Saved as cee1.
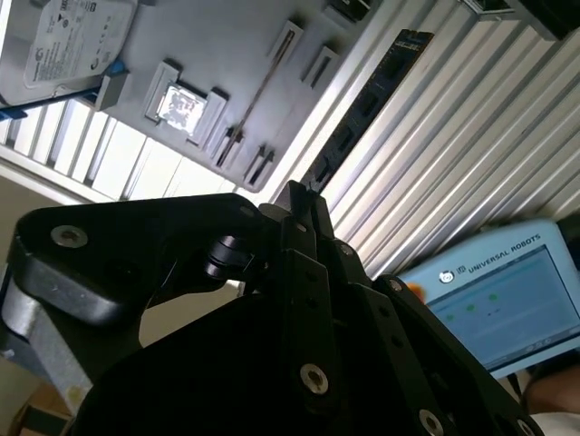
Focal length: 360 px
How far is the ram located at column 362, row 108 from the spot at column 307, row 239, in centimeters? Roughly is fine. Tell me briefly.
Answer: I'd say 6 cm.
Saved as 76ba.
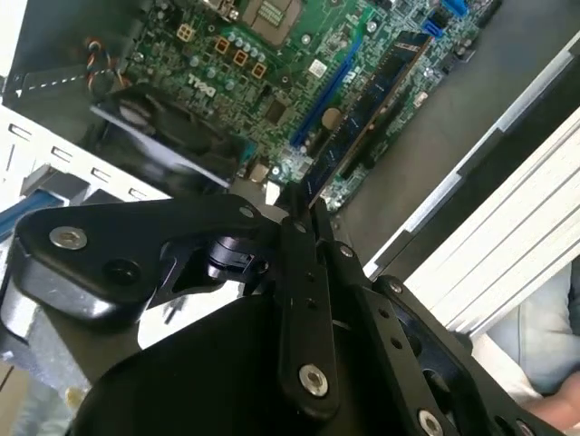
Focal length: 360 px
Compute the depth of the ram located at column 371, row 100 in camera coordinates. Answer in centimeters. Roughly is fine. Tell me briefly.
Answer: Approximately 14 cm.
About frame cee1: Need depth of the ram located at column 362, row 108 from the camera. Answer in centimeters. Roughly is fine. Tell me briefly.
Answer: About 14 cm from the camera.
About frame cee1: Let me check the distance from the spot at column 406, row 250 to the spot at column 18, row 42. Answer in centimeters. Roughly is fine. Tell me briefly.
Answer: Approximately 39 cm.
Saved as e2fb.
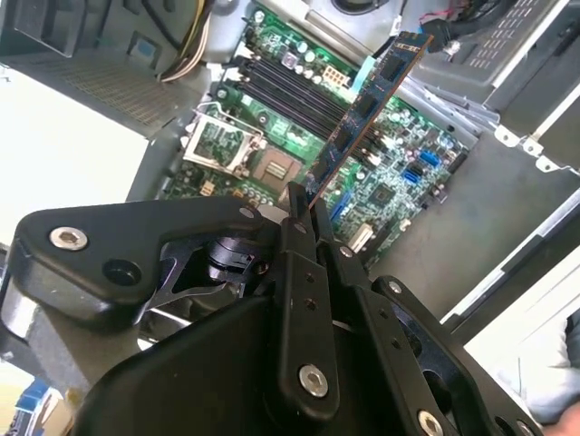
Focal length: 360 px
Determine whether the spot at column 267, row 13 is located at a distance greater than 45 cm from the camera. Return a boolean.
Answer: false
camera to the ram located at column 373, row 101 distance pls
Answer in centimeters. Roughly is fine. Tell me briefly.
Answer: Maybe 14 cm.
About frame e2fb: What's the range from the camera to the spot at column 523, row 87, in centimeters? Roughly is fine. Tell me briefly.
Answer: About 31 cm from the camera.
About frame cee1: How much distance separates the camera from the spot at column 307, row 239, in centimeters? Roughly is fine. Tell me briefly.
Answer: Approximately 11 cm.
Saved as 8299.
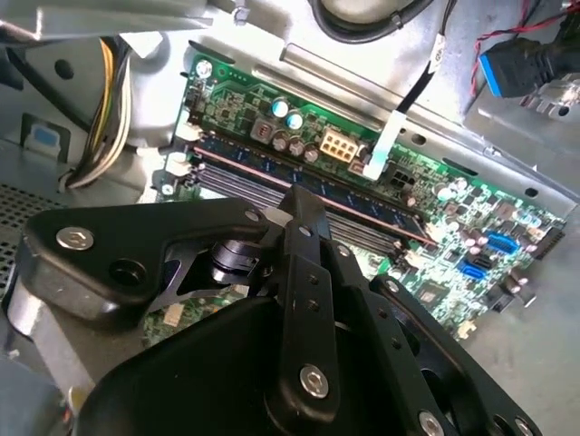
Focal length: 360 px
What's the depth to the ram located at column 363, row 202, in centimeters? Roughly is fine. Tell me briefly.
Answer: I'd estimate 20 cm.
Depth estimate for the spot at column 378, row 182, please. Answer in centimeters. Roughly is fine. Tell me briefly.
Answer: It's about 21 cm away.
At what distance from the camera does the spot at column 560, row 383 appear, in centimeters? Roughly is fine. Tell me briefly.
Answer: 20 cm from the camera.
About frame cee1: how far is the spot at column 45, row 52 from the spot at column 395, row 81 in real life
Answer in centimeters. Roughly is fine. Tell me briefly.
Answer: It comes to 21 cm.
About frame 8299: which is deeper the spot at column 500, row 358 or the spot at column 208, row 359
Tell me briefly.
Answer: The spot at column 500, row 358 is more distant.
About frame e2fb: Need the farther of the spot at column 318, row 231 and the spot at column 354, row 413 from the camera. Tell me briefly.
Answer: Looks like the spot at column 318, row 231.
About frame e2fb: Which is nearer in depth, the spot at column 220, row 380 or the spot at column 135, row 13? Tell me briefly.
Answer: Pretty sure it's the spot at column 220, row 380.
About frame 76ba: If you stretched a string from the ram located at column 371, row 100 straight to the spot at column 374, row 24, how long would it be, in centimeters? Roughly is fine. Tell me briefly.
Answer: Around 20 cm.
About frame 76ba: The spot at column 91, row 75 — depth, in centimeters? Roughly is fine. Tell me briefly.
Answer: Depth: 26 cm.
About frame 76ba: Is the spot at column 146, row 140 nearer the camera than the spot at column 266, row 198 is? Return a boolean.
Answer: true
